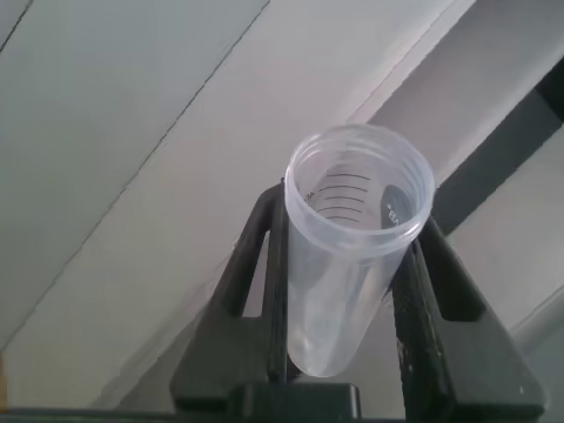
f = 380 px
### Which is farther away in this picture, the spot at pixel (470, 241) or the spot at pixel (340, 24)?
(A) the spot at pixel (340, 24)
(B) the spot at pixel (470, 241)
B

### Which is farther away in this picture, the spot at pixel (529, 186) or the spot at pixel (15, 351)?
(A) the spot at pixel (529, 186)
(B) the spot at pixel (15, 351)
B

### Which is farther away in this picture, the spot at pixel (39, 253) or the spot at pixel (148, 268)?
(A) the spot at pixel (148, 268)
(B) the spot at pixel (39, 253)
B

